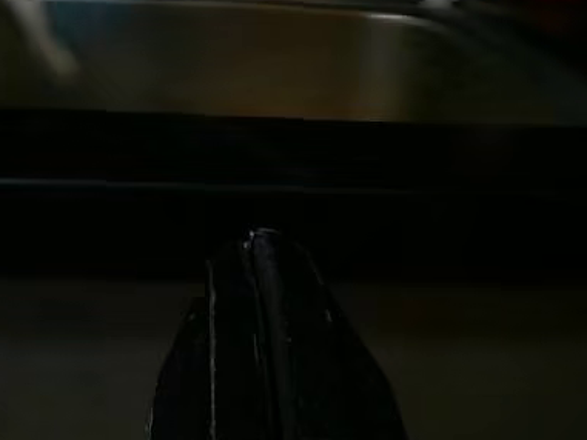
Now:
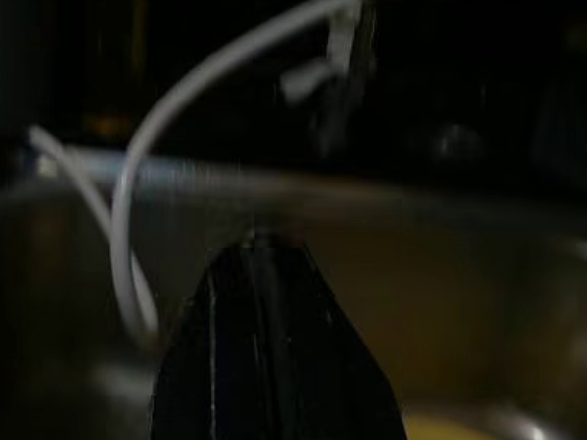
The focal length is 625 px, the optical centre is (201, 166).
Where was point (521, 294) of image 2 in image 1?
[350, 57]
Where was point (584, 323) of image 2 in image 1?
[393, 73]
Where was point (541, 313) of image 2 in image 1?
[364, 70]
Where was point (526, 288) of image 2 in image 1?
[352, 52]
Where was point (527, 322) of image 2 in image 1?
[356, 79]
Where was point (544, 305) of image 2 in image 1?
[366, 64]
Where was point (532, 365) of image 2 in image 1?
[362, 112]
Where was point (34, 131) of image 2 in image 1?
out of view
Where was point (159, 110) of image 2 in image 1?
out of view
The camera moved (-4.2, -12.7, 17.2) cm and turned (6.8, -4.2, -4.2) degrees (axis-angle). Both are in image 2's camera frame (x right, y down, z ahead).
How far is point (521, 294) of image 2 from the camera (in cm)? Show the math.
Match in image 1: (350, 57)
Lens distortion: small
Without the rotation = (350, 57) rotated by (-6.8, 4.2, 4.2) degrees = (402, 144)
Shift in y = 144 − 294 = -150 px
Pixels from centre = 144 − 166 = -22 px
Depth = (focal length × move down − pixels from centre × move ahead) / shift = (625 × (-12.7) − (-22) × 17.2) / (-150) = (-7937.5 − (-378.4)) / (-150) = -7559.1 / (-150) = 50.4 cm
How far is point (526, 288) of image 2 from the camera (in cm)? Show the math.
Match in image 1: (352, 52)
Lens distortion: small
Without the rotation = (352, 52) rotated by (-6.8, 4.2, 4.2) degrees = (404, 139)
Shift in y = 139 − 288 = -149 px
Pixels from centre = 139 − 166 = -27 px
Depth = (focal length × move down − pixels from centre × move ahead) / shift = (625 × (-12.7) − (-27) × 17.2) / (-149) = (-7937.5 − (-464.4)) / (-149) = -7473.1 / (-149) = 50.2 cm
